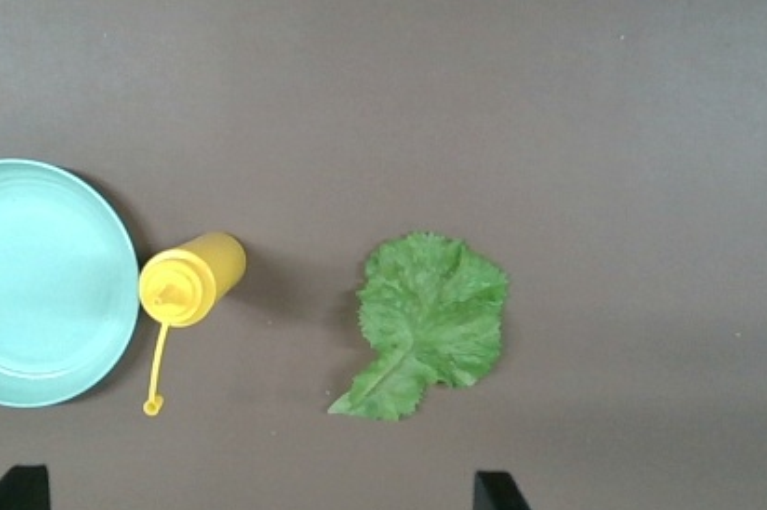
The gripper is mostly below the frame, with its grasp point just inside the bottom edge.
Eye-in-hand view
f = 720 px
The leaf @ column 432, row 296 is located 40.4 cm from the end effector's fingertips.
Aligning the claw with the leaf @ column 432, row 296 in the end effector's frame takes 10.5 cm to the right and 4.1 cm down.
